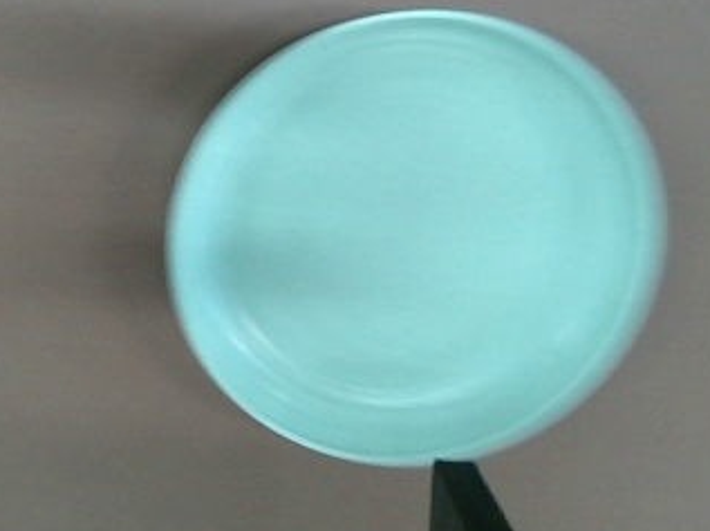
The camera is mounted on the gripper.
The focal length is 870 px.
Where along the depth axis is the surface at (670, 364), counting from the camera in mm? Just the number.
=> 423
Please report the distance between the lens and the surface at (572, 399). Answer in mm. Just the number.
=> 400
For the surface at (267, 5) and the surface at (247, 507), whose distance to the camera is larger?
=> surface at (247, 507)
What is the depth value of the surface at (520, 3) in mm? Just the number.
=> 352
